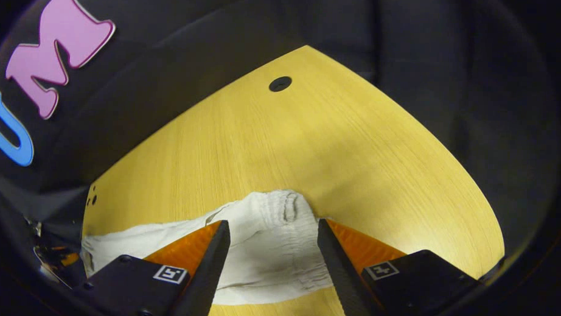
Give the depth of the counter @ (300, 141) relative to the camera. -> 27.1 cm
What depth does the camera see the trousers @ (139, 241) at? -> 25.4 cm
Where along the depth axis is pixel (327, 189), counting from the camera? -> 21.5 cm
Depth reading at pixel (416, 84)? -> 38.8 cm
How far back from the lens is pixel (200, 219)? -> 23.7 cm
Depth to pixel (190, 180), please. -> 30.4 cm
From the camera, how far is pixel (255, 137)? -> 30.8 cm
please estimate depth for pixel (285, 286) -> 15.4 cm
